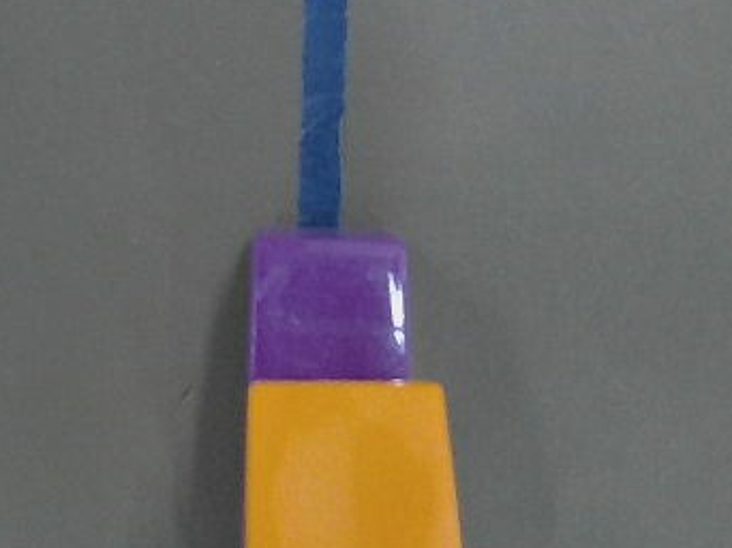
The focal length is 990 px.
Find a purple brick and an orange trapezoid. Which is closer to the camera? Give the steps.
Purple brick: pixel (326, 307), depth ~ 19.7 cm
Orange trapezoid: pixel (354, 527), depth ~ 15.1 cm
Comparison: 15.1 < 19.7
Closer to the camera: orange trapezoid
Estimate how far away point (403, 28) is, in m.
0.224
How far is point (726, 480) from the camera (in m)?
0.224
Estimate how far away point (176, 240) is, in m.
0.223
